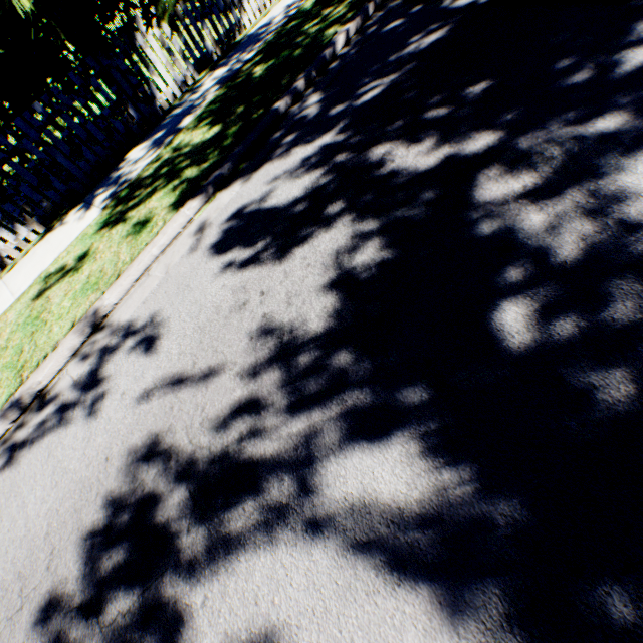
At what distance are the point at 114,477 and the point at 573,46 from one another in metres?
5.07

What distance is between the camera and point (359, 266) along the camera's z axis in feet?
8.04

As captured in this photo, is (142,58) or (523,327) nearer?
(523,327)

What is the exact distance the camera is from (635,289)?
1.63 meters

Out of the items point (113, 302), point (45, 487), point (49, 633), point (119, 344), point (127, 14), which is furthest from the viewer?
point (127, 14)

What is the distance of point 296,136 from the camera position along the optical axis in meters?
3.90

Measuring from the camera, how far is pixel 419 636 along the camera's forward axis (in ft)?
4.33

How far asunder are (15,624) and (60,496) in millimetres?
734

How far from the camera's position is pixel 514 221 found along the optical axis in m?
2.11

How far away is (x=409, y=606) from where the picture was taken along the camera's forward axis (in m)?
1.38

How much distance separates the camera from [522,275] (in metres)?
1.90

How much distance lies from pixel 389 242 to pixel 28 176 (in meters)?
6.27

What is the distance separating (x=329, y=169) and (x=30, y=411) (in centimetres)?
389

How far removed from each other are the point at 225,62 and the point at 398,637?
8.40 metres

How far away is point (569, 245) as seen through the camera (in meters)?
1.88

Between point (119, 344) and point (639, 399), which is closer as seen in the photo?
point (639, 399)

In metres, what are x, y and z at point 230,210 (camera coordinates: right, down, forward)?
(-1.03, -1.26, 3.65)

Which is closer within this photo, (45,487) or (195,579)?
(195,579)

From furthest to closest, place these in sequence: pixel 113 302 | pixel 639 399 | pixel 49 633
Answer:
pixel 113 302, pixel 49 633, pixel 639 399

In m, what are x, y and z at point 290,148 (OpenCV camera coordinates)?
(-0.36, -2.05, 3.81)

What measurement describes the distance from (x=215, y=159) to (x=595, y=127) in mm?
3922

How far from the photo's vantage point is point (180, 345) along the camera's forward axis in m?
2.83

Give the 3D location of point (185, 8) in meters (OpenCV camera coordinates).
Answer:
(-2.56, -5.89, 6.05)
